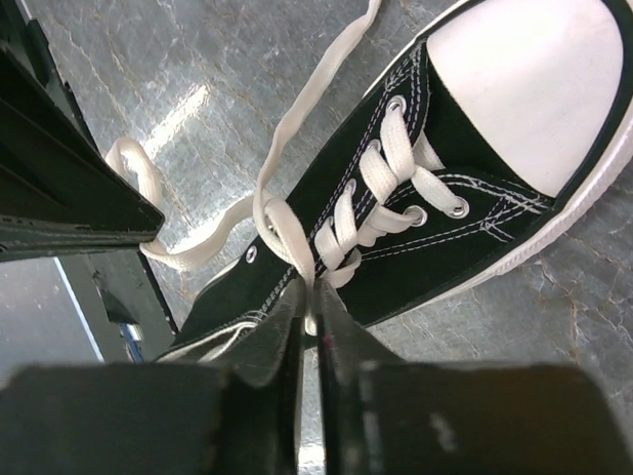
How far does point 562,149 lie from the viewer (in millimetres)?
123

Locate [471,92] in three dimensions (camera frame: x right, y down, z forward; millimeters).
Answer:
(50, -46, 127)

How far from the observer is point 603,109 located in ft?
0.378

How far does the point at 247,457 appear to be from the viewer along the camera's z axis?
4.9 cm

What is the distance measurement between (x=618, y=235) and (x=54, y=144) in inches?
8.08

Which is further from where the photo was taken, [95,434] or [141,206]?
[141,206]

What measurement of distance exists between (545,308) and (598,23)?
108 mm

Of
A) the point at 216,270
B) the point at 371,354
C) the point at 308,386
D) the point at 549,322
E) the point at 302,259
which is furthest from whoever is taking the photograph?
the point at 216,270

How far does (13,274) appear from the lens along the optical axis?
442 mm

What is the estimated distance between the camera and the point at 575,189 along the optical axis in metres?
0.129

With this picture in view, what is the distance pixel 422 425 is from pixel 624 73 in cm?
12.6

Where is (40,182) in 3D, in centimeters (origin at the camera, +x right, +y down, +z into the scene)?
(-8.6, -1.7, 12.3)

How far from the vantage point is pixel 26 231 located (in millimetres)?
115

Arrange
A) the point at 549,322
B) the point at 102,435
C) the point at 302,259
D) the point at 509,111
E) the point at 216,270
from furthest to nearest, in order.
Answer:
the point at 216,270, the point at 549,322, the point at 302,259, the point at 509,111, the point at 102,435

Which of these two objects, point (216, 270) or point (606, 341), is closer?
point (606, 341)

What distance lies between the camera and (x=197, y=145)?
256 millimetres

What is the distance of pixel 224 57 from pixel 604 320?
0.227 m

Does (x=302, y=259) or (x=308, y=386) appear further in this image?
(x=308, y=386)

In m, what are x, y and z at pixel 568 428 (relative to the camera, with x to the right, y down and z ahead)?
(0.020, 0.015, 0.031)

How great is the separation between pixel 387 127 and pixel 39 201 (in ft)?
0.376

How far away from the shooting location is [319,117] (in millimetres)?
205

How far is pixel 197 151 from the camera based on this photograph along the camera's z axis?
257 mm

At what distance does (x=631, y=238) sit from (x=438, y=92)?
9.2 cm
